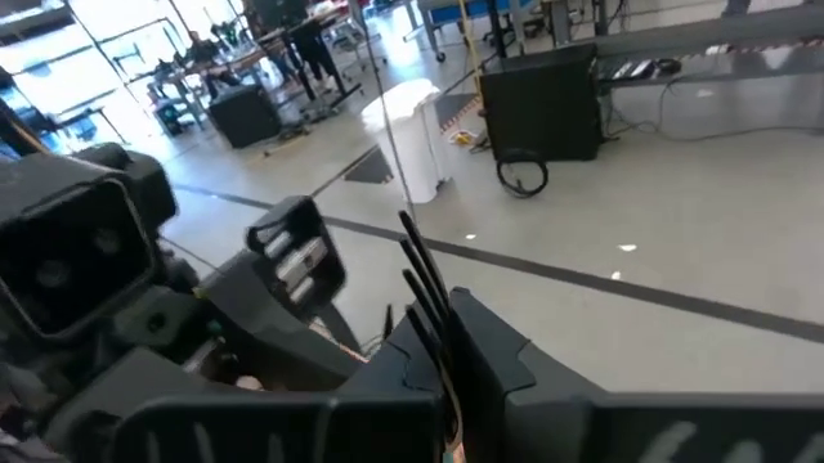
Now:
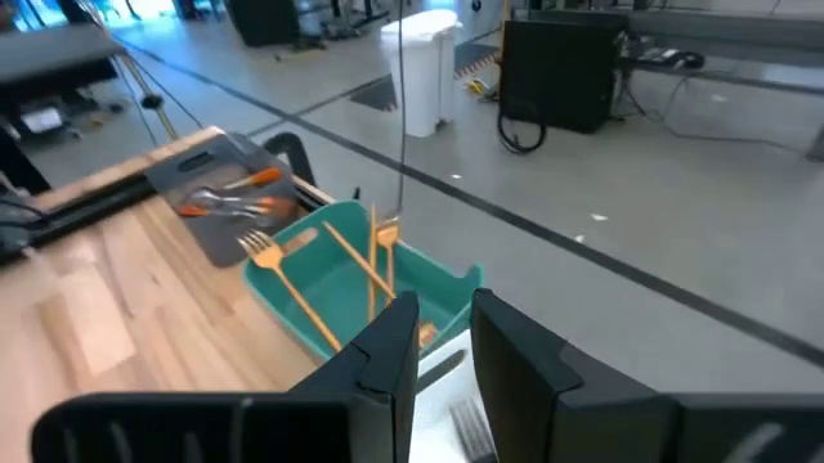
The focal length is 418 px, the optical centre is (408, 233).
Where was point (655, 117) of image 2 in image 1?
[650, 128]
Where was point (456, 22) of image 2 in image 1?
[432, 88]
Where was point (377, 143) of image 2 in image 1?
[383, 219]
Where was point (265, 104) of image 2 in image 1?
[266, 204]
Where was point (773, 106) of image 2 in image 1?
[761, 89]
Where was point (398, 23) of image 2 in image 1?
[380, 103]
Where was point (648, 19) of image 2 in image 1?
[613, 43]
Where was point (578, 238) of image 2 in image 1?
[615, 275]
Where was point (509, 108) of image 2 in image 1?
[505, 157]
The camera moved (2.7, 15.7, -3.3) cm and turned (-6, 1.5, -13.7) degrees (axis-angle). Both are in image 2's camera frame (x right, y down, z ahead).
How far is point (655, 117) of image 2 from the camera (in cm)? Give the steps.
Same point in image 1: (650, 128)
Lens distortion: small
With the camera's turn undone = (650, 128) rotated by (6, -1.5, 13.7) degrees = (665, 143)
Parallax in y = 143 - 117 = 26 px
Pixels from centre = 143 - 233 = -90 px
Depth = (focal length * move down - pixels from centre * move ahead) / parallax = (418 * 15.7 - (-90) * (-3.3)) / 26 = (6562.6 - 297) / 26 = 6265.6 / 26 = 241.0 cm
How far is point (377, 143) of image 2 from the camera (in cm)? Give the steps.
Same point in image 1: (383, 219)
Lens distortion: small
With the camera's turn undone = (383, 219) rotated by (6, -1.5, 13.7) degrees = (381, 168)
Parallax in y = 168 - 143 = 25 px
Pixels from centre = 168 - 233 = -65 px
Depth = (focal length * move down - pixels from centre * move ahead) / parallax = (418 * 15.7 - (-65) * (-3.3)) / 25 = (6562.6 - 214.5) / 25 = 6348.1 / 25 = 253.9 cm
